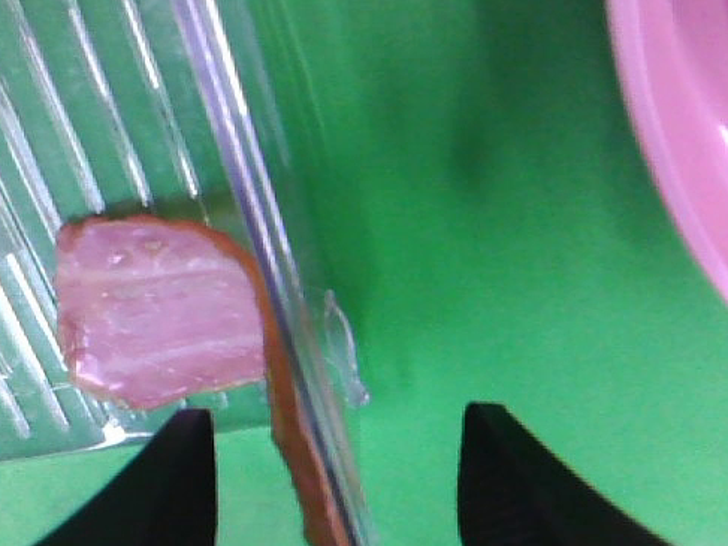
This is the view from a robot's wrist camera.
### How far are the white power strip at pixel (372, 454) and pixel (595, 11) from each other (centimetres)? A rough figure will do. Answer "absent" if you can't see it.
absent

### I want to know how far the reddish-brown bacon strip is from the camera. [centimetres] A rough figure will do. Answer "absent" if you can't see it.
17

